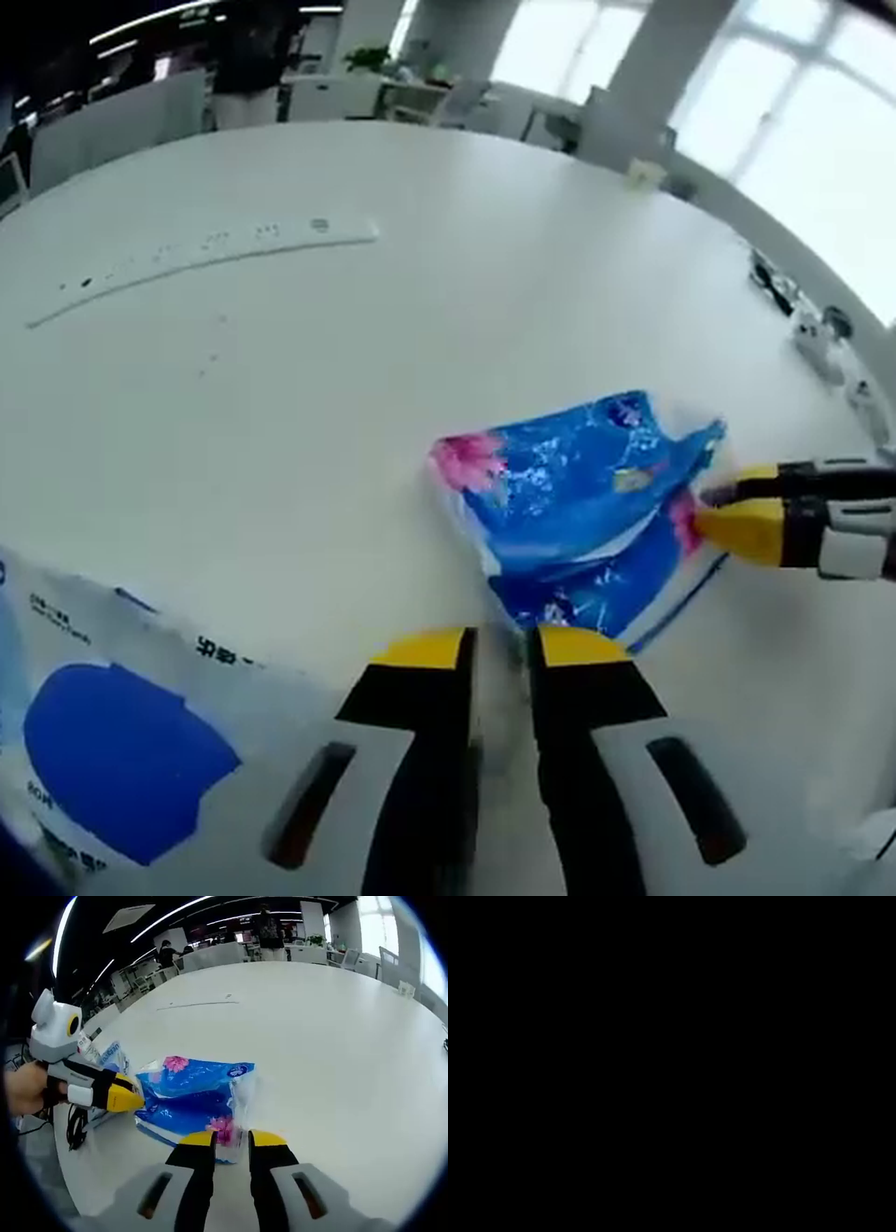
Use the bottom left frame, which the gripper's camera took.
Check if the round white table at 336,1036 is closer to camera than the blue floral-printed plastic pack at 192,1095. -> No
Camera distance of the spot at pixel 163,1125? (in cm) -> About 13.6 cm
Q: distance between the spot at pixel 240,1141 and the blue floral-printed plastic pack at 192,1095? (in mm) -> About 60 mm
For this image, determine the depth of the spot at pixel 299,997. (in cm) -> About 27.8 cm
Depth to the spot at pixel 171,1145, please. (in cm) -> About 12.7 cm
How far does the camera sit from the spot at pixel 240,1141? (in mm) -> About 117 mm
